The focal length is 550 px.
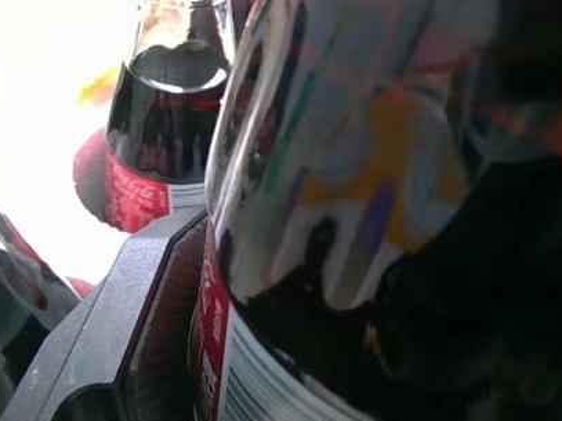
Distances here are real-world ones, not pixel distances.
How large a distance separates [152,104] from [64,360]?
10.8 centimetres

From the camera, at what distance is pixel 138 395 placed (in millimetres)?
65

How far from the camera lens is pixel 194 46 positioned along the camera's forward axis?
150 millimetres

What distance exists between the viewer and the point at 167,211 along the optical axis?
17.5 cm

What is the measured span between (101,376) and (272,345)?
0.066 feet

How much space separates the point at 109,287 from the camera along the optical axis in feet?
0.235

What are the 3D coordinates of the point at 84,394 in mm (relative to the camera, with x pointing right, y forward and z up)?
(-21, 62, -20)

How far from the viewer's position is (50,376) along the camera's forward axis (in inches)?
2.50

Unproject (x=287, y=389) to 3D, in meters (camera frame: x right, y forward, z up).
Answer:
(0.001, 0.057, -0.019)

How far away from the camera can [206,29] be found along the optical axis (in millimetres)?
147

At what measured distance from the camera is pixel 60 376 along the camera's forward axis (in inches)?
2.49

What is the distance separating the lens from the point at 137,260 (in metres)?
0.075

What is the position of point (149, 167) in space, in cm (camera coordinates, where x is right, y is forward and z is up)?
(-4.0, 16.9, 1.3)

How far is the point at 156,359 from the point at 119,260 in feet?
0.049

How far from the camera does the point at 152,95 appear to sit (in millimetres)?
158
